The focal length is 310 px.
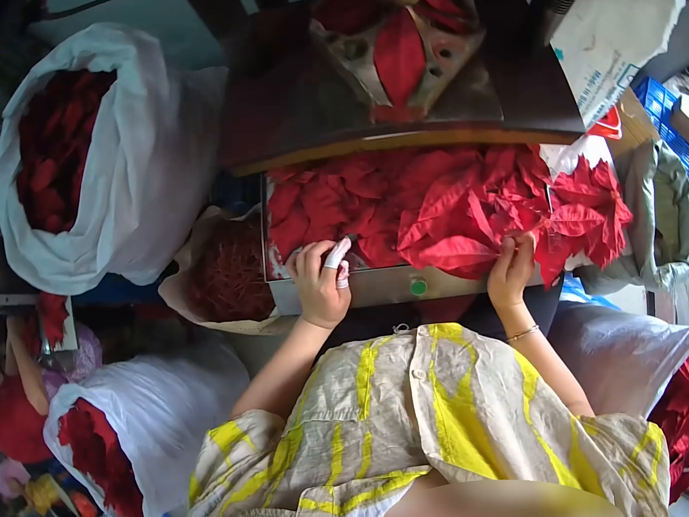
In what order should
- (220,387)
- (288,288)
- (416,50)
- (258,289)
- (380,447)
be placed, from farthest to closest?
(220,387)
(258,289)
(288,288)
(416,50)
(380,447)

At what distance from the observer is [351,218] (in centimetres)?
47.6

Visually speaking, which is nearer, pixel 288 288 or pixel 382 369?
pixel 382 369

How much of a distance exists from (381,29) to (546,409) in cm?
38.7

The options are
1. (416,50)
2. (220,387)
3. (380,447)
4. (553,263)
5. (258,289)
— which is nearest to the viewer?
(380,447)

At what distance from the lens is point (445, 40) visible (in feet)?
0.793

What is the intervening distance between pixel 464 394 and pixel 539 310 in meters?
0.405

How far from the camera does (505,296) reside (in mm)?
399

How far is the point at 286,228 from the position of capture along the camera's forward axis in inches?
19.47

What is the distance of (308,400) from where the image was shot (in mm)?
273

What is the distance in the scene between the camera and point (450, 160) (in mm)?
436

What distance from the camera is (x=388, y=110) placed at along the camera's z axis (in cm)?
26.8

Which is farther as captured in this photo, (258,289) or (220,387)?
(220,387)

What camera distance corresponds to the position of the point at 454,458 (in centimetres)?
17.4

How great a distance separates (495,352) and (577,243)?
1.144 ft

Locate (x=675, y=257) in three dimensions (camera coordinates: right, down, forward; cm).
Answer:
(84.2, -1.8, 42.9)

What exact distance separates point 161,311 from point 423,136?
1243 millimetres

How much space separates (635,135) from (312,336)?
0.975 meters

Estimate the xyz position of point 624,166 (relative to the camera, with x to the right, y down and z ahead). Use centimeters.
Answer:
(61.3, -22.5, 44.2)

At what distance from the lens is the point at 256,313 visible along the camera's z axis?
0.615 m

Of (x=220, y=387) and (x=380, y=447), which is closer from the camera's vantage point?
(x=380, y=447)

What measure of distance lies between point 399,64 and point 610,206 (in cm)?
44.3

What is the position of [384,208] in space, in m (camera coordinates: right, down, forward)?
(0.061, -0.078, 0.464)
